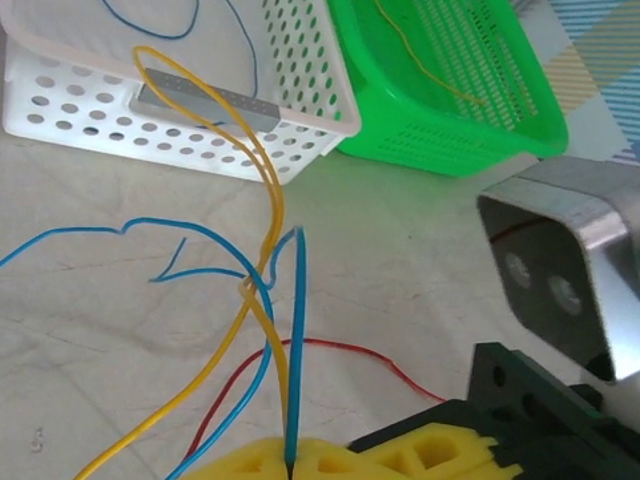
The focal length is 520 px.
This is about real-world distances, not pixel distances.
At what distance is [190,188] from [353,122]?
0.377 feet

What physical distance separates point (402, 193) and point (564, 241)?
0.384 m

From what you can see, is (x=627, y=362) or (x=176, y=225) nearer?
(x=627, y=362)

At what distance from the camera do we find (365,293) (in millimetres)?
397

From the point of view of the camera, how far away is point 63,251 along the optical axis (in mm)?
276

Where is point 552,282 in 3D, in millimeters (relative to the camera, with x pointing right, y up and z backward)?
(50, -9, -115)

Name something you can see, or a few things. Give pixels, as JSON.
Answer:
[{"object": "blue cable", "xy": [294, 350]}]

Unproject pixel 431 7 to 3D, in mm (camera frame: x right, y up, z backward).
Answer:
(130, 273, -638)

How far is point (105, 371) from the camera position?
0.259 m

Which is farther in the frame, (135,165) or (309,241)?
(309,241)

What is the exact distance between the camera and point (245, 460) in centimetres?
7.9

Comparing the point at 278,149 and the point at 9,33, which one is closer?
the point at 9,33

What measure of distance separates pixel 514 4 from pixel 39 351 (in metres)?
0.812

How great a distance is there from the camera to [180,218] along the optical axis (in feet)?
1.088

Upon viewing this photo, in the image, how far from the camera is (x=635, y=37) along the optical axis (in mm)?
696

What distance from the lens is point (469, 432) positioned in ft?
0.442

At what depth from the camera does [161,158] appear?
13.14 inches

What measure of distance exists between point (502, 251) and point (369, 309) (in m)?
0.265
